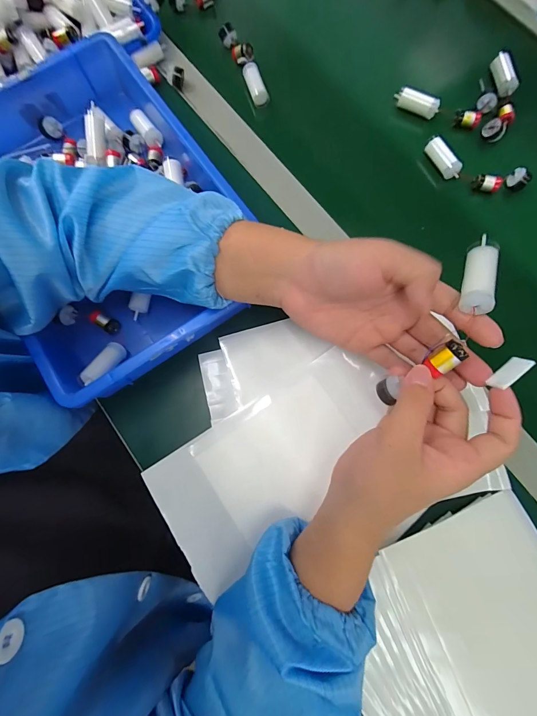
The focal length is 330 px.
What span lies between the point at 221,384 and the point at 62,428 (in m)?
0.15

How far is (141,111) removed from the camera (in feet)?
1.28

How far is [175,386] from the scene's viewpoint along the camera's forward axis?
0.35 m

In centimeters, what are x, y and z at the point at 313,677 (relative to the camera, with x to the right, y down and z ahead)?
(2.9, 20.9, 21.3)

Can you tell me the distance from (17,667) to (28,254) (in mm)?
262

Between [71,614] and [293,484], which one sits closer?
[71,614]

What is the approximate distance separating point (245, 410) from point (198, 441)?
0.06 metres

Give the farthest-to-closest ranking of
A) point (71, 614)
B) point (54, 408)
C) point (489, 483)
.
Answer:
point (489, 483) → point (54, 408) → point (71, 614)

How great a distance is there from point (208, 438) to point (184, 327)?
0.12m

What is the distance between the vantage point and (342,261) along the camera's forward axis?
0.724ft

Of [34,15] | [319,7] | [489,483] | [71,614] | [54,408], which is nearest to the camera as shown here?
[71,614]

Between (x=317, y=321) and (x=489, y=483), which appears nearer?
(x=317, y=321)

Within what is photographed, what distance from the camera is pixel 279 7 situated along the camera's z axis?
1.900ft

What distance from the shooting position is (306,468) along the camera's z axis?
30.8 centimetres

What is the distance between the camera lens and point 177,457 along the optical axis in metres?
0.33

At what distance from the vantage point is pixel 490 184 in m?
0.40

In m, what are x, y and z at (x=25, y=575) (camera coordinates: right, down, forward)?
(-0.157, 0.141, 0.210)

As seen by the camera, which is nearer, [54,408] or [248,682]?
[248,682]

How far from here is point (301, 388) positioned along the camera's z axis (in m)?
0.34

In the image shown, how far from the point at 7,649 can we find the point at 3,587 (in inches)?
1.25

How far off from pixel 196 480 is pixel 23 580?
0.14 metres

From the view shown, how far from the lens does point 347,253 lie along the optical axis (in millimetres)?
219

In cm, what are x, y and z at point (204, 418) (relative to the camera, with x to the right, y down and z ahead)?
(-6.6, 6.3, 33.8)
